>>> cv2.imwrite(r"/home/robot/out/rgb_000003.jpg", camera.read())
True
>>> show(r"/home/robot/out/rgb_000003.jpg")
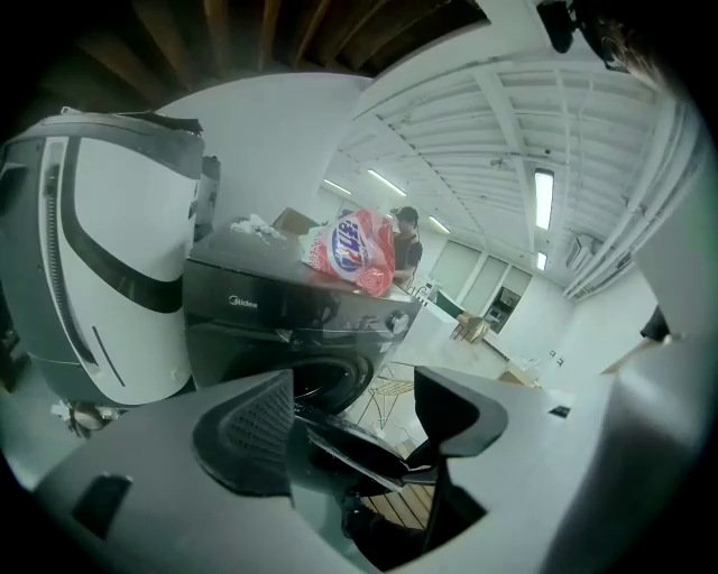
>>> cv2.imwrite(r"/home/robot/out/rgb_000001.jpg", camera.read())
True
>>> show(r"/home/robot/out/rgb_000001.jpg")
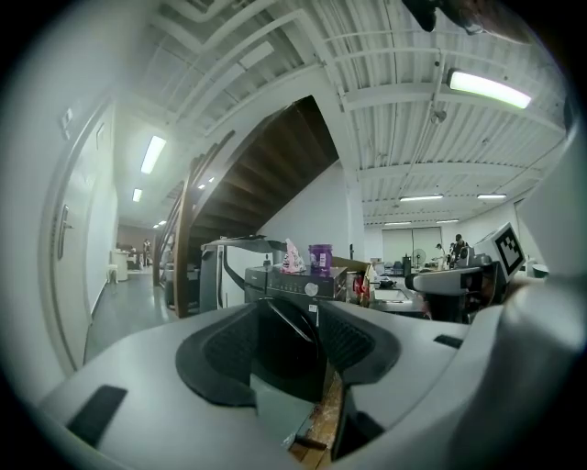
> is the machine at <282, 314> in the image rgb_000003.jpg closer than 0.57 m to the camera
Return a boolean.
true
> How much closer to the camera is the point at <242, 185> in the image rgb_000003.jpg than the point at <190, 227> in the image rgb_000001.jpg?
0.58 m
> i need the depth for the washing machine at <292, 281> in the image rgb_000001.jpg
0.69 m
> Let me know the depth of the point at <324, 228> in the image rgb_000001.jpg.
2.09 m
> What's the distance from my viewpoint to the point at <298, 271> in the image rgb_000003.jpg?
0.32 m
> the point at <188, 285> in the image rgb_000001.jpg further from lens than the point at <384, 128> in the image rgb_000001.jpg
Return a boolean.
true
